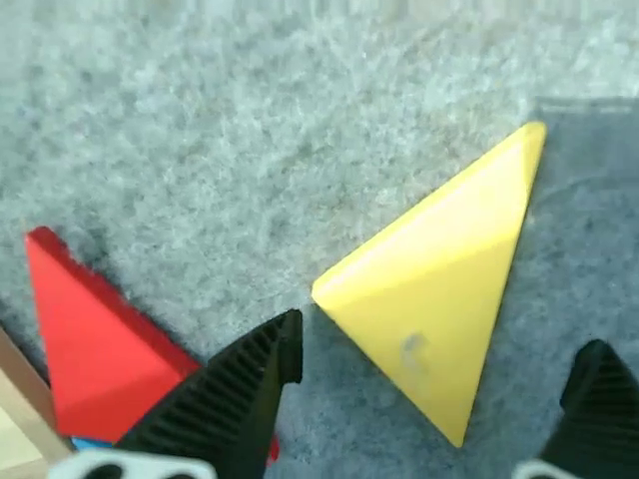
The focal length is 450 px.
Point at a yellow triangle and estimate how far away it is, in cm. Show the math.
Position in the image: (415, 294)
Opposite edges: (360, 247), (504, 286)
Span in pixels = sqrt((504 - 360)^2 + (286 - 247)^2) = 149 px
Real span ≈ 3.8 cm
Depth = focal length * real span / span in pixels = 450 * 3.8 / 149 = 11.5 cm
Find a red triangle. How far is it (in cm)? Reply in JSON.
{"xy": [114, 364], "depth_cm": 12.8}
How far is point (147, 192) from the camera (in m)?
0.118
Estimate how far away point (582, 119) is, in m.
0.106
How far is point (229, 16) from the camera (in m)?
0.101
